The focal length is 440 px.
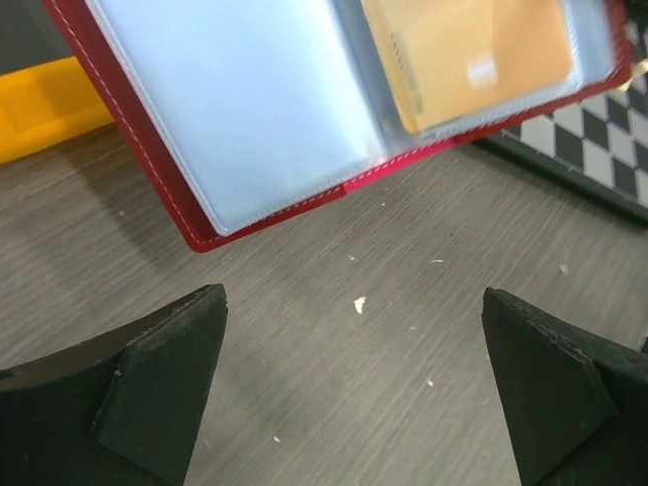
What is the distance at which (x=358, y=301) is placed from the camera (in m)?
0.250

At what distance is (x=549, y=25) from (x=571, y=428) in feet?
0.353

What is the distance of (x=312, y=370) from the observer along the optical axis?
22.8 centimetres

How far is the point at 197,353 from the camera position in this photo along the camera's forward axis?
0.126 metres

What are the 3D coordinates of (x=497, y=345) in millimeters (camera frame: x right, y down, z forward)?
(53, 31, 129)

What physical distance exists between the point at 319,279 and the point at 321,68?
0.136 metres

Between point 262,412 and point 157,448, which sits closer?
point 157,448

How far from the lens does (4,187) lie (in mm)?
201

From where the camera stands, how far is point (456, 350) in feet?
0.871

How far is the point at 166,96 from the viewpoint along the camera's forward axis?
0.124 meters

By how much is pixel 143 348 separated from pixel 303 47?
0.297ft

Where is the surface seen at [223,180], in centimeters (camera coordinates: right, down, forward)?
(-2.9, -1.8, 13.1)

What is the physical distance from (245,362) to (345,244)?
8.7 cm

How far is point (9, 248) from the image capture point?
195 millimetres

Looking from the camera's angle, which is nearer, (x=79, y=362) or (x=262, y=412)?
(x=79, y=362)

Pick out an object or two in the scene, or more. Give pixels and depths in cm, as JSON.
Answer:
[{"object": "pale blue sleeves", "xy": [236, 100], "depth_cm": 12.6}, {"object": "tan credit card", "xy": [479, 56], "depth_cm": 12.5}]

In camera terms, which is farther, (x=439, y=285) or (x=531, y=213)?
(x=531, y=213)

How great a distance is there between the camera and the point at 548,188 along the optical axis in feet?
1.138
